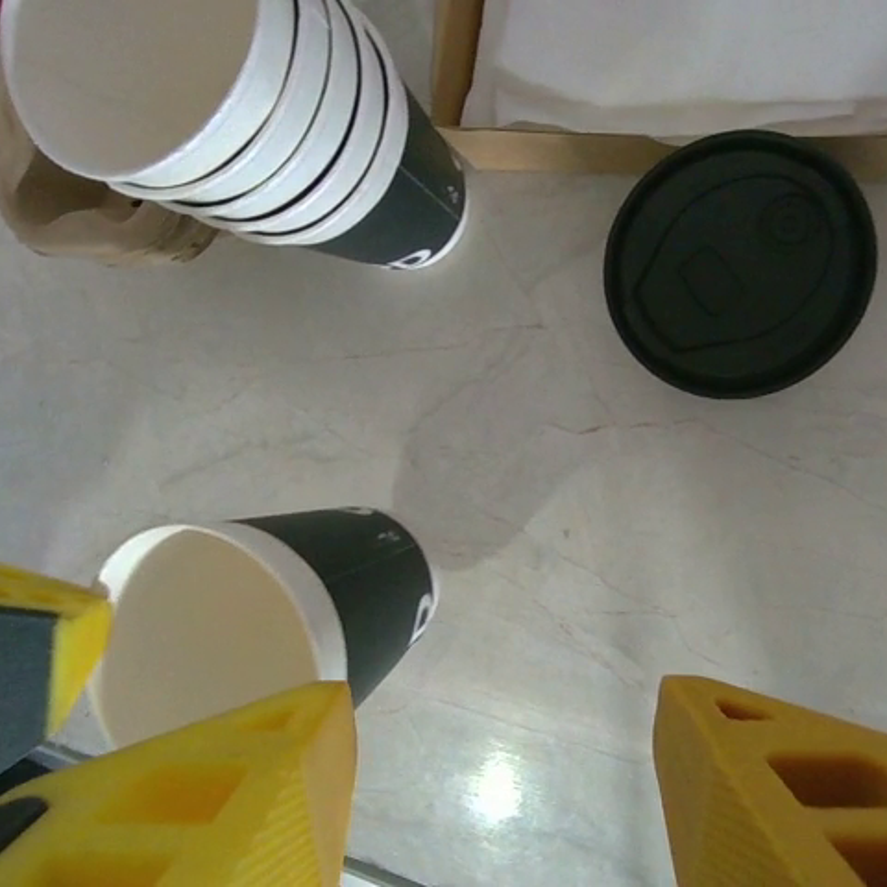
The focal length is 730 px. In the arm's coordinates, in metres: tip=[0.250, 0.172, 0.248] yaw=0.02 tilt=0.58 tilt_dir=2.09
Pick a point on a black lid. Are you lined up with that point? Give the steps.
Black lid: at (738, 259)
Going straight down, the gripper lands at: (660, 546)
Error right in the picture ≈ 0.034 m
Error up in the picture ≈ 0.100 m
Picture right, in the arm's axes = (cos(yaw), sin(yaw)) = (cos(0.02), sin(0.02)) = (1.000, 0.020)
Picture up, in the arm's axes = (-sin(yaw), cos(yaw)) = (-0.020, 1.000)
Move = error right × picture right + error up × picture up = 0.034 × (1.000, 0.020) + 0.100 × (-0.020, 1.000) = (0.032, 0.101) m
New position = tip + move = (0.250, 0.172) + (0.032, 0.101) = (0.282, 0.273) m
Length of the move = √(0.032² + 0.101²) = 0.106 m
Lined up (within 0.02 m)? 0.106 ≥ 0.02, so no
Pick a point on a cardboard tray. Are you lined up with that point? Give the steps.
Cardboard tray: at (520, 146)
Going straight down, the gripper lands at: (660, 546)
Error right in the picture ≈ -0.051 m
Error up in the picture ≈ 0.169 m
Picture right, in the arm's axes = (cos(yaw), sin(yaw)) = (cos(0.02), sin(0.02)) = (1.000, 0.020)
Picture up, in the arm's axes = (-sin(yaw), cos(yaw)) = (-0.020, 1.000)
Move = error right × picture right + error up × picture up = -0.051 × (1.000, 0.020) + 0.169 × (-0.020, 1.000) = (-0.054, 0.168) m
New position = tip + move = (0.250, 0.172) + (-0.054, 0.168) = (0.196, 0.340) m
Length of the move = √((-0.054)² + 0.168²) = 0.176 m
Lined up (within 0.02 m)? 0.176 ≥ 0.02, so no
